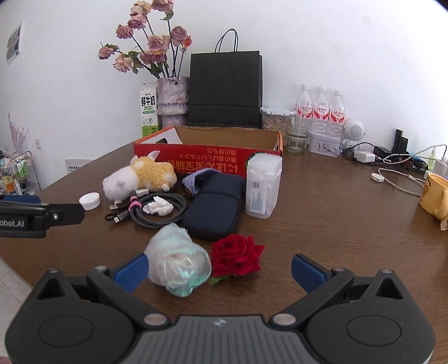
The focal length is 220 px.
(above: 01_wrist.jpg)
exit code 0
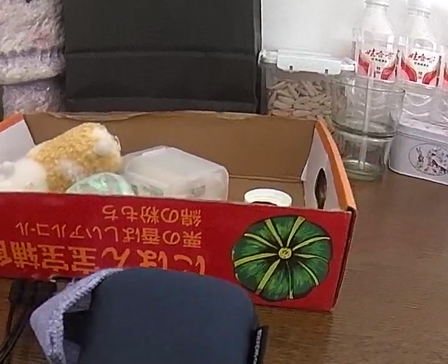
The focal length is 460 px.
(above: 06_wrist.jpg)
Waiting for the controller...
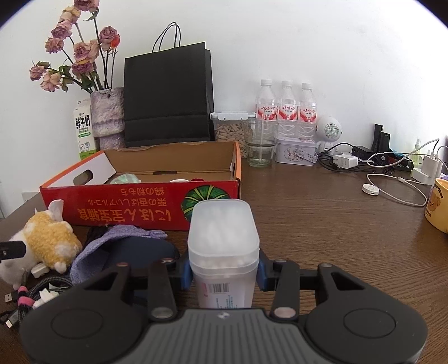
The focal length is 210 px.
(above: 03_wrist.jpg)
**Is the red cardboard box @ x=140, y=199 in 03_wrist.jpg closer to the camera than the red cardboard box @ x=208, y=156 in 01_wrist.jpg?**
Yes

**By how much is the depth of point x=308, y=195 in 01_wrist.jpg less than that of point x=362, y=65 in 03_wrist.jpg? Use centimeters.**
6.8 cm

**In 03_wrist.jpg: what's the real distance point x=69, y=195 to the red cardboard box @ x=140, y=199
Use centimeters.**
12.3 cm

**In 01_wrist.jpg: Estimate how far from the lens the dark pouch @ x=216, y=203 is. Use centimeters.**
30.2 cm

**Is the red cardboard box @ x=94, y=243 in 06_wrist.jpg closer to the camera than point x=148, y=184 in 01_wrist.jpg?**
Yes

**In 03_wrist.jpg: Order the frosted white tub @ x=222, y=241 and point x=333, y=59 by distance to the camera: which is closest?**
The frosted white tub @ x=222, y=241

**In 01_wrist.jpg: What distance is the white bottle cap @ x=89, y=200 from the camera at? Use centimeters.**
33.9 cm

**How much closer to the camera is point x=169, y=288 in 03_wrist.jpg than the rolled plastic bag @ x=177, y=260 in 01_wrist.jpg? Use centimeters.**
10.7 cm

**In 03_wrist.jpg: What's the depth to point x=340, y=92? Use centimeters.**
52.7 cm

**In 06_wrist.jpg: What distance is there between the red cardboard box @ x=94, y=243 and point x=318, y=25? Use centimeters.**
49.5 cm

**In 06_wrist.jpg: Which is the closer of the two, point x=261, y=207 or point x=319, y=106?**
Point x=261, y=207

